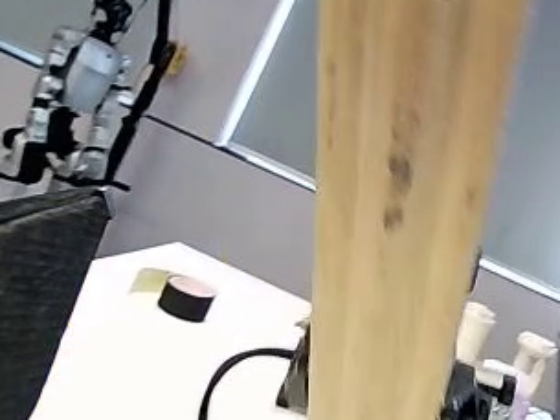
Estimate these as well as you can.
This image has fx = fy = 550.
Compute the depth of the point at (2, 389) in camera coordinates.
8.3 centimeters
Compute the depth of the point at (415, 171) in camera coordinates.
10.6 centimeters
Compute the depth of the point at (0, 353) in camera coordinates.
8.1 centimeters
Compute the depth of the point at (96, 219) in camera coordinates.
10.2 centimeters
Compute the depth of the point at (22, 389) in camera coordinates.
8.8 centimeters
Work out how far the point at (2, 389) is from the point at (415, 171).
7.1 centimeters
